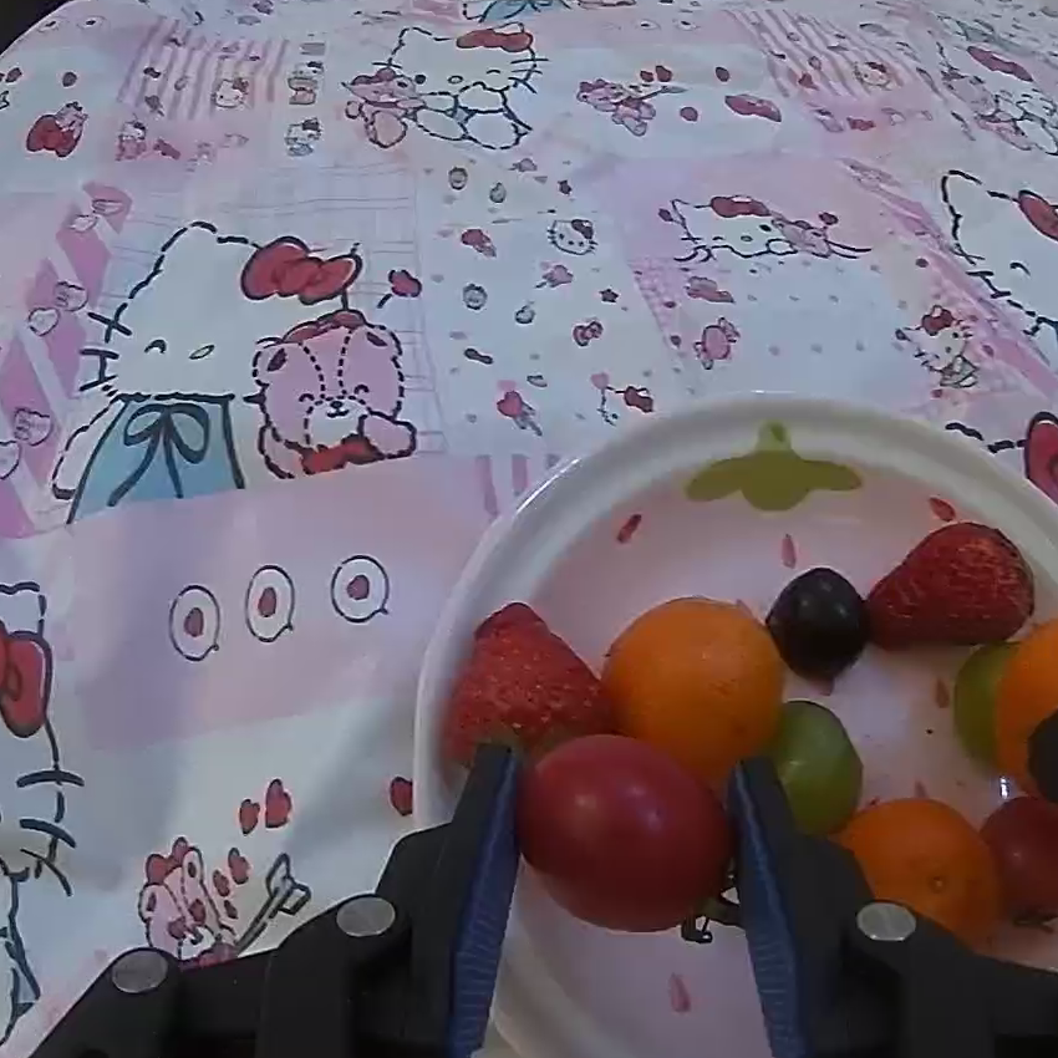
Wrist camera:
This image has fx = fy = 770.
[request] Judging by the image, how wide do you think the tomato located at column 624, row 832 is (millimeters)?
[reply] 32mm.
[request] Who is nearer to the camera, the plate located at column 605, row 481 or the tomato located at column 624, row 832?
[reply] The tomato.
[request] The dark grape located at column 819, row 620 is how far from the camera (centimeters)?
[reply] 18.9cm.
